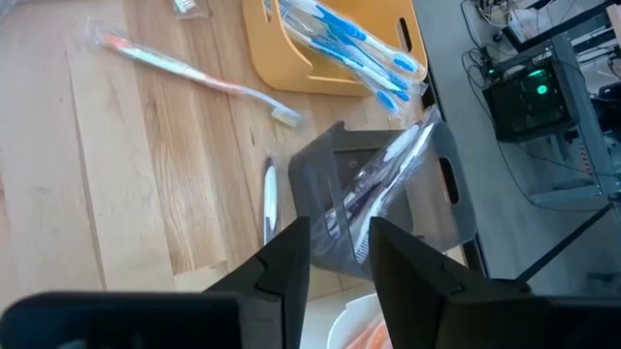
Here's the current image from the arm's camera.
| the grey bin at column 426, row 209 left or right of hand | Right |
| remaining stroke from the gripper tips to the grey bin at column 426, row 209 | 26.3 cm |
